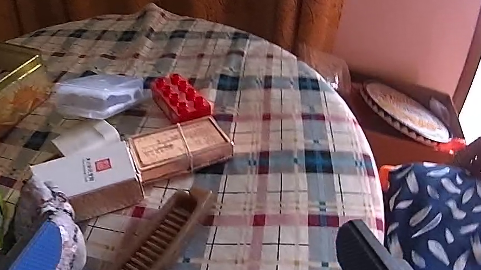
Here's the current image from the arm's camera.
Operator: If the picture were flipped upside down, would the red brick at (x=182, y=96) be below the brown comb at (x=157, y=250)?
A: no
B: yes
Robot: B
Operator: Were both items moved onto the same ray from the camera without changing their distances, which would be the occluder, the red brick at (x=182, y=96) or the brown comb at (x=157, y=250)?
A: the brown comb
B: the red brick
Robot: A
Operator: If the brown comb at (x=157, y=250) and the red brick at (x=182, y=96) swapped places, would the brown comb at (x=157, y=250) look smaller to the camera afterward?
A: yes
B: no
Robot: A
